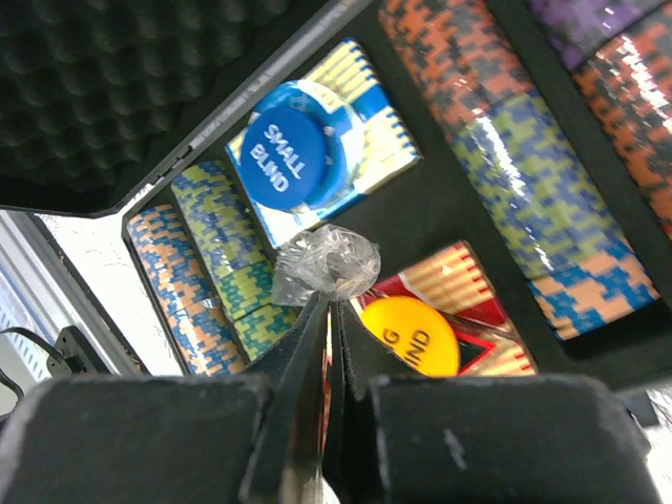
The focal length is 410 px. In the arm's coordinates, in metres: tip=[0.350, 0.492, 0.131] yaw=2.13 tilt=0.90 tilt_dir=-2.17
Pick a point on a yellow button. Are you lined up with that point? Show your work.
Yellow button: pixel (406, 324)
Spot straight below the gripper: (377, 282)
Error right in the picture ≈ 0.018 m
Error up in the picture ≈ -0.016 m
Picture right, in the arm's axes = (cos(yaw), sin(yaw)) = (cos(2.13), sin(2.13)) = (-0.531, 0.848)
Picture up, in the arm's axes = (-sin(yaw), cos(yaw)) = (-0.848, -0.531)
Move = error right × picture right + error up × picture up = 0.018 × (-0.531, 0.848) + (-0.016) × (-0.848, -0.531) = (0.004, 0.024) m
Target = tip + move = (0.350, 0.492) + (0.004, 0.024) = (0.354, 0.516) m
Distance to move = √(0.004² + 0.024²) = 0.024 m
Lined up (within 0.02 m)? 0.024 ≥ 0.02, so no
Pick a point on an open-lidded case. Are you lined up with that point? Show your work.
Open-lidded case: pixel (124, 93)
Spot straight below the gripper: (377, 282)
Error right in the picture ≈ -0.132 m
Error up in the picture ≈ 0.098 m
Picture right, in the arm's axes = (cos(yaw), sin(yaw)) = (cos(2.13), sin(2.13)) = (-0.531, 0.848)
Picture up, in the arm's axes = (-sin(yaw), cos(yaw)) = (-0.848, -0.531)
Move = error right × picture right + error up × picture up = -0.132 × (-0.531, 0.848) + 0.098 × (-0.848, -0.531) = (-0.013, -0.164) m
Target = tip + move = (0.350, 0.492) + (-0.013, -0.164) = (0.337, 0.328) m
Distance to move = √((-0.013)² + (-0.164)²) = 0.165 m
Lined up (within 0.02 m)? 0.165 ≥ 0.02, so no
